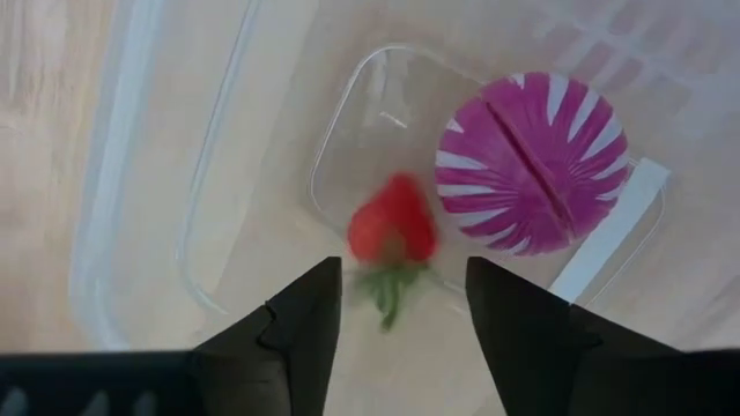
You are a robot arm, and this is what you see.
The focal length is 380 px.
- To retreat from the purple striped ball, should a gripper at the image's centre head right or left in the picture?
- left
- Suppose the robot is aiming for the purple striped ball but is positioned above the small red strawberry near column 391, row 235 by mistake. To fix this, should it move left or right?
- right
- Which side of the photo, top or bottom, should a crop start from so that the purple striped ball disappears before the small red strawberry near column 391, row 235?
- top
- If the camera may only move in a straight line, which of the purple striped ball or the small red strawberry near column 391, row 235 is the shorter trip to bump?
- the purple striped ball
